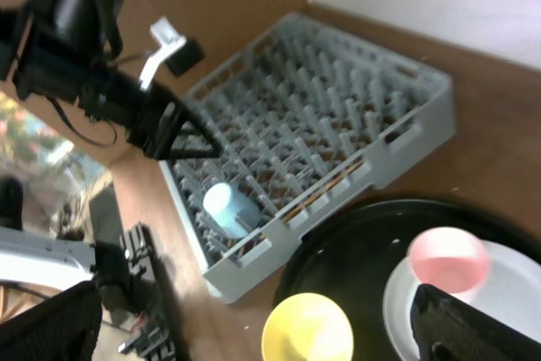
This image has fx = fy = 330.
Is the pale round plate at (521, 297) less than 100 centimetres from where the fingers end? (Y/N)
Y
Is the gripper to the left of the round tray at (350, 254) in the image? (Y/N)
Y
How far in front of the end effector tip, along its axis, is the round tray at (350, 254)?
0.330 metres more.
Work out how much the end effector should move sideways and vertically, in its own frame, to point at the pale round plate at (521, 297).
The gripper should go 0.304 metres to the right and 0.204 metres down.
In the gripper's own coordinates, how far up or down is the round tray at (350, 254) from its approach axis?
The up/down move of the end effector in its own frame that lines it up with the round tray at (350, 254) is 0.236 metres down.
